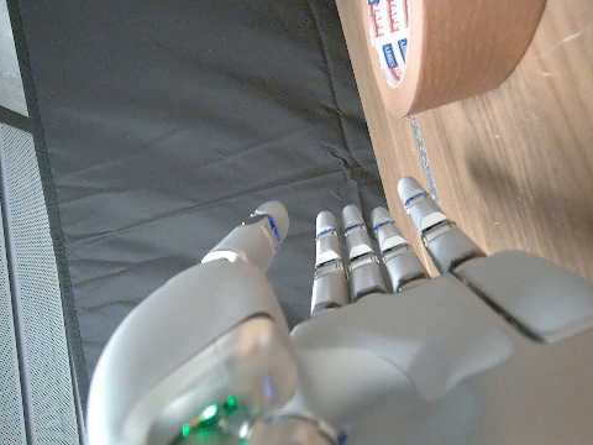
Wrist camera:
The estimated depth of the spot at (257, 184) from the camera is 26 inches.
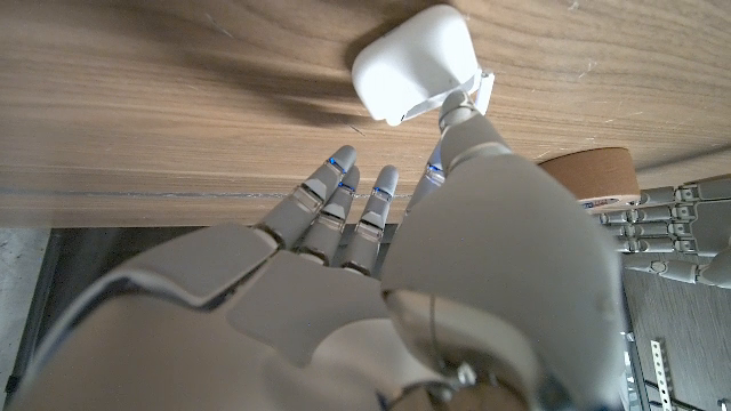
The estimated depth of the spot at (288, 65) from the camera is 5 inches.
